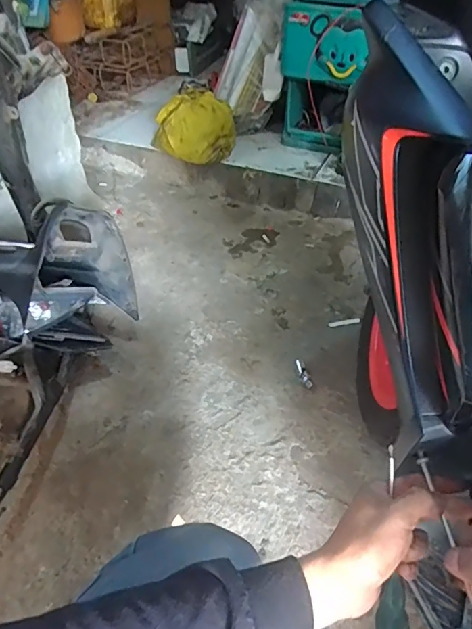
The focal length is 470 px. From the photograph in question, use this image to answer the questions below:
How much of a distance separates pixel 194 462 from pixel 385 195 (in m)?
0.650

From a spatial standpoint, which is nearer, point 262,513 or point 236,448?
point 262,513

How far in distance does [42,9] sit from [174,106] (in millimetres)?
730

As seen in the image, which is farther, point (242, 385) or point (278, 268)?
point (278, 268)

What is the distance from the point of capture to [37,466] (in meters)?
0.866

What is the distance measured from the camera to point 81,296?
927 mm

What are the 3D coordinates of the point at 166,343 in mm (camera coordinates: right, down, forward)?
(-161, 68, 1095)

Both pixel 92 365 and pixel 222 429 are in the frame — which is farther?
pixel 92 365

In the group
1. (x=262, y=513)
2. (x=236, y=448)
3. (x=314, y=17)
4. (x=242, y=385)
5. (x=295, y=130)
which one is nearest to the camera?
(x=262, y=513)

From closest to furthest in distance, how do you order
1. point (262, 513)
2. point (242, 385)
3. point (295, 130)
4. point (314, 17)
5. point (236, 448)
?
point (262, 513) → point (236, 448) → point (242, 385) → point (314, 17) → point (295, 130)

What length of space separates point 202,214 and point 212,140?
0.233 metres

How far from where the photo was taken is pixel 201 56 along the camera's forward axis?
254.9 cm

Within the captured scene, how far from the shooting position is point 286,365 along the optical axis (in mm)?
1039

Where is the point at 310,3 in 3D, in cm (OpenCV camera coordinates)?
(21.0, -87.3, 132.4)

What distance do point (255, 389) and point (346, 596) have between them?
2.189 feet

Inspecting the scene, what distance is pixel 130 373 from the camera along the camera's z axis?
1.043m

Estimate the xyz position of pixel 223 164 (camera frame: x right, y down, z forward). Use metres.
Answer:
(-0.041, -0.493, 1.553)

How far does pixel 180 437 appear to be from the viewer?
91.7cm

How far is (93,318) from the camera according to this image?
110.9cm

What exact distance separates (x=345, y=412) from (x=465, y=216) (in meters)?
0.713

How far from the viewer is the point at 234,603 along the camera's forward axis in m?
0.301

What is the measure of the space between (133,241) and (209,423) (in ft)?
2.149

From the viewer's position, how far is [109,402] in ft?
3.199
